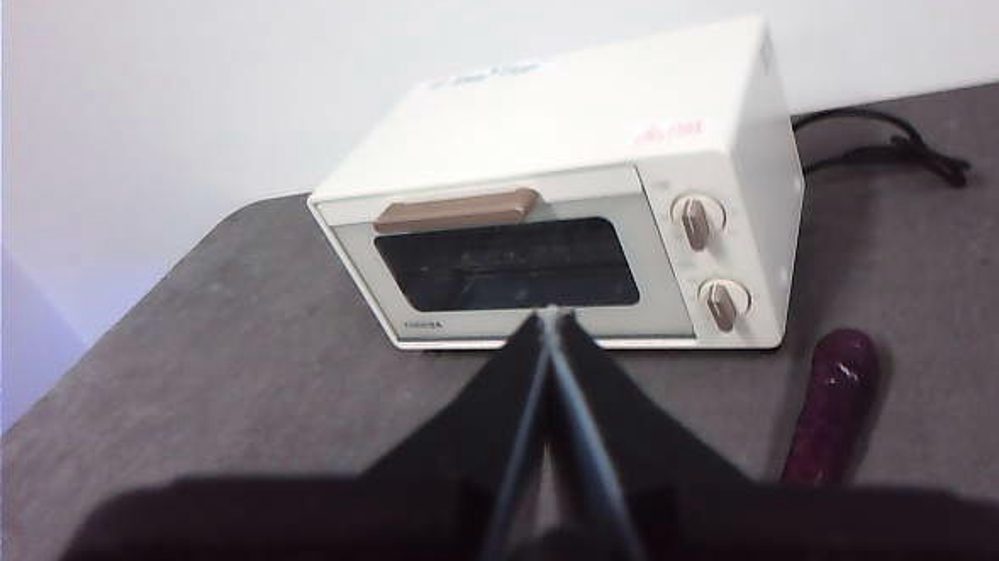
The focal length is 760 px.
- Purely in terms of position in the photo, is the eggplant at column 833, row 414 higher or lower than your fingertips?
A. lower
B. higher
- A
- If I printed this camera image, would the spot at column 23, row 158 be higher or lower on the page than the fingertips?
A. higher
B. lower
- A
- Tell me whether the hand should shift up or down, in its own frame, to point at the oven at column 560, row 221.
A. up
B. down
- B
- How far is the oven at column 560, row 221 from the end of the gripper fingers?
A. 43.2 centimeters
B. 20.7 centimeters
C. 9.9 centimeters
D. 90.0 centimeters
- A
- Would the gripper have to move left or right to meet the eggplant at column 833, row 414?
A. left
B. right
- B
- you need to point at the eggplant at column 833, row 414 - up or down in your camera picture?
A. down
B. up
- A
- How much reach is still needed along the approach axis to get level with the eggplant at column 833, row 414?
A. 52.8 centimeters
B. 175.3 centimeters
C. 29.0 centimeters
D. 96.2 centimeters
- C
